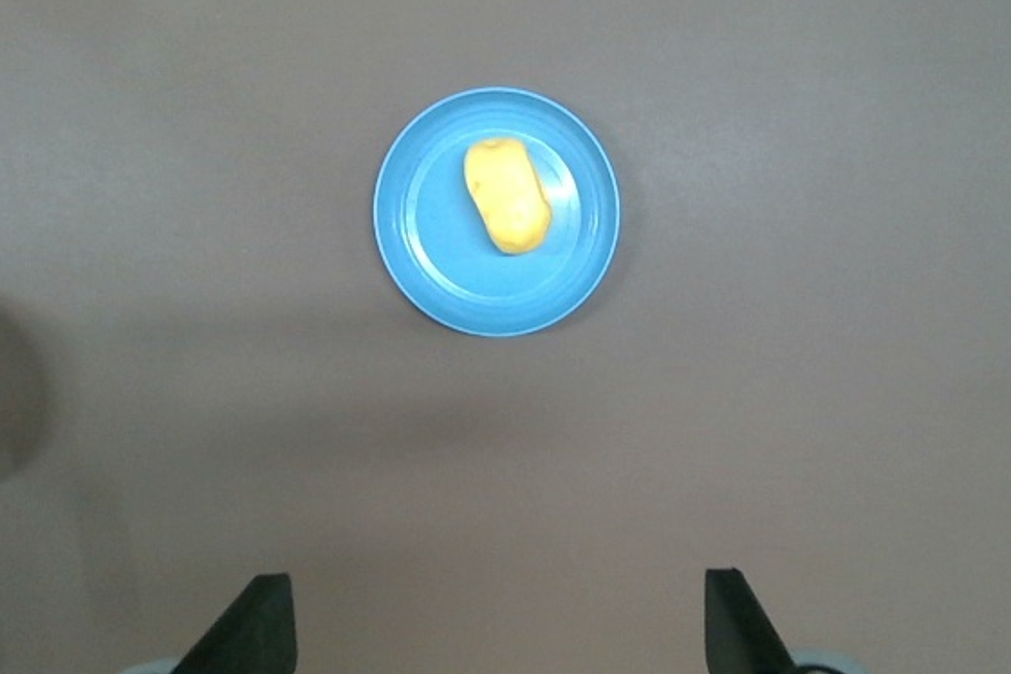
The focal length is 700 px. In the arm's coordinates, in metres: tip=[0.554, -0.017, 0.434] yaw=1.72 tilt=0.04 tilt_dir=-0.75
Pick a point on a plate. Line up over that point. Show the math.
Plate: at (569, 279)
Where the gripper would land: (542, 328)
Offset right in the image ≈ 0.023 m
Offset up in the image ≈ 0.042 m
Image right, in the arm's axes = (cos(yaw), sin(yaw)) = (cos(1.72), sin(1.72)) = (-0.149, 0.989)
Image up, in the arm's axes = (-sin(yaw), cos(yaw)) = (-0.989, -0.149)
Move = offset right × image right + offset up × image up = 0.023 × (-0.149, 0.989) + 0.042 × (-0.989, -0.149) = (-0.045, 0.016) m
New position = tip + move = (0.554, -0.017) + (-0.045, 0.016) = (0.509, -0.001) m
Distance to move = √((-0.045)² + 0.016²) = 0.048 m
Lined up before moving (within 0.02 m)? 0.048 ≥ 0.02, so no
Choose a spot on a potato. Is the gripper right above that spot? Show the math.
Potato: at (508, 192)
Where the gripper would land: (542, 328)
Offset right in the image ≈ -0.024 m
Offset up in the image ≈ 0.111 m
Image right, in the arm's axes = (cos(yaw), sin(yaw)) = (cos(1.72), sin(1.72)) = (-0.149, 0.989)
Image up, in the arm's axes = (-sin(yaw), cos(yaw)) = (-0.989, -0.149)
Move = offset right × image right + offset up × image up = -0.024 × (-0.149, 0.989) + 0.111 × (-0.989, -0.149) = (-0.106, -0.040) m
New position = tip + move = (0.554, -0.017) + (-0.106, -0.040) = (0.448, -0.057) m
Distance to move = √((-0.106)² + (-0.040)²) = 0.113 m
Lined up (within 0.02 m)? 0.113 ≥ 0.02, so no
